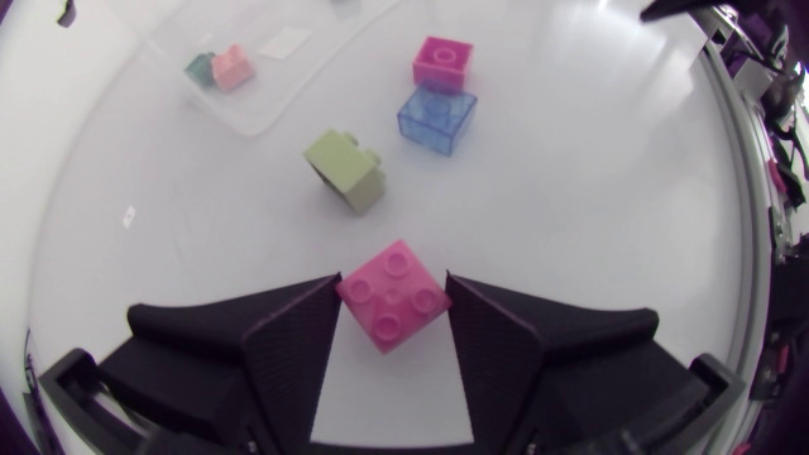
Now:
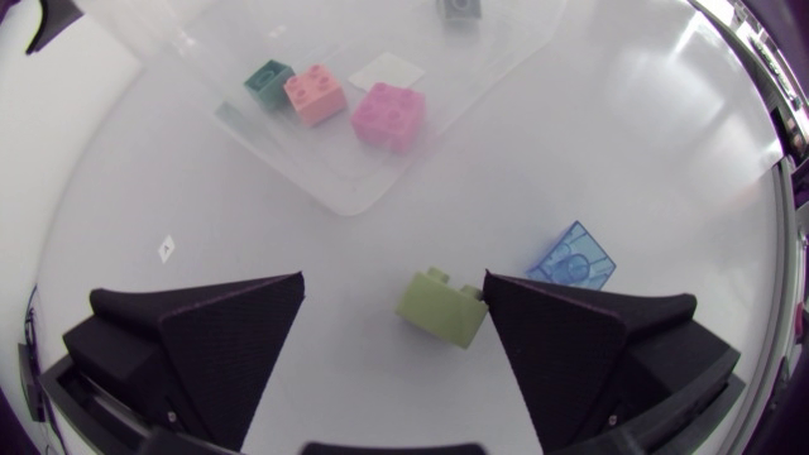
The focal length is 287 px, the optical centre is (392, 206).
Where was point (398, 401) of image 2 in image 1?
[306, 270]
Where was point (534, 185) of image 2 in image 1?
[400, 78]
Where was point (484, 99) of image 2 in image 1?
[358, 36]
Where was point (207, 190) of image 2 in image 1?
[158, 159]
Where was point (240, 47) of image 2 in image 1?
[177, 57]
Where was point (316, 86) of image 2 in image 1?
[231, 59]
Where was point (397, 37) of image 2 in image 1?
[294, 16]
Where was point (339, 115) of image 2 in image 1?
[250, 76]
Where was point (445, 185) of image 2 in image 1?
[326, 95]
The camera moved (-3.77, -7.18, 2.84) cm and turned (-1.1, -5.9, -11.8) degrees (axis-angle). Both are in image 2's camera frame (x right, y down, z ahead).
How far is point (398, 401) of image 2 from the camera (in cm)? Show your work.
In image 1: (306, 270)
Lens distortion: too large to triangulate
Depth ≈ 11.5 cm
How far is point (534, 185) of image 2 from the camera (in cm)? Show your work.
In image 1: (400, 78)
Lens distortion: too large to triangulate
Depth ≈ 14.4 cm
